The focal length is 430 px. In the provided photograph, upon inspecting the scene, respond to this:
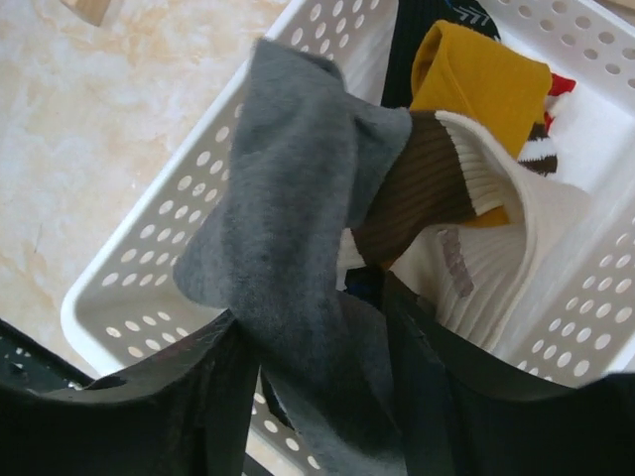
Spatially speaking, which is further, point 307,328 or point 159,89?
point 159,89

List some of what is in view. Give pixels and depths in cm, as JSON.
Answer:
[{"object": "white basket", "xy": [632, 248], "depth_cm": 20.7}, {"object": "brown sock", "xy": [419, 187], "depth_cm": 20.2}, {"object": "grey sock", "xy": [295, 198], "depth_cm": 13.0}, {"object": "mustard sock", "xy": [478, 69], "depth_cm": 18.7}]

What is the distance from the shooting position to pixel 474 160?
18.9 centimetres

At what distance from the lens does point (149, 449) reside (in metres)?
0.057

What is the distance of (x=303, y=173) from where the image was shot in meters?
0.134

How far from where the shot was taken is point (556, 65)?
0.252 meters

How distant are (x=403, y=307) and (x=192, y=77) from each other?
23.4 centimetres

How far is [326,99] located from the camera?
14.7 cm

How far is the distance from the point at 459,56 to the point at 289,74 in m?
0.077

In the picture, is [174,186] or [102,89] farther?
[102,89]

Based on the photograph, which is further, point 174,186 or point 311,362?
point 174,186

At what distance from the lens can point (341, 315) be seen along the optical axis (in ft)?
0.417

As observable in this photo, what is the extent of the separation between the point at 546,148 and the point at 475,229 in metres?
0.087

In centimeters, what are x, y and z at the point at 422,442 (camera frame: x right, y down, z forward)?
(2.3, 4.4, 9.1)

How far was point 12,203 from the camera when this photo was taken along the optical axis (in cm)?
30.1

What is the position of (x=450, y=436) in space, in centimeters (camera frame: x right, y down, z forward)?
(2.2, 3.3, 6.9)

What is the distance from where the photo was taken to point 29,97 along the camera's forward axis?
0.999 ft

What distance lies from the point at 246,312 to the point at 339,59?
19.6 centimetres
